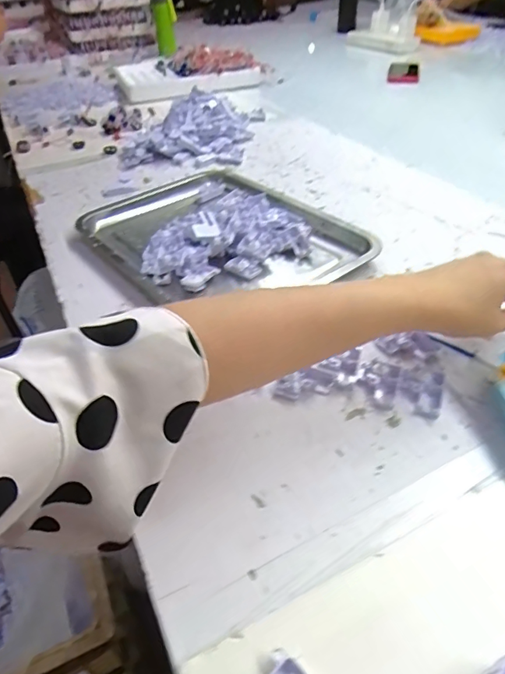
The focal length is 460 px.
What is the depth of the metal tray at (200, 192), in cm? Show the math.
Edges: (115, 268), (375, 236)
Physical size ≈ 33.7 cm
Size in the image = sqrt((375 - 115)^2 + (268 - 236)^2) = 262 px
Depth = focal length * physical size / size in the image = 460 * 33.7 / 262 = 59.2 cm
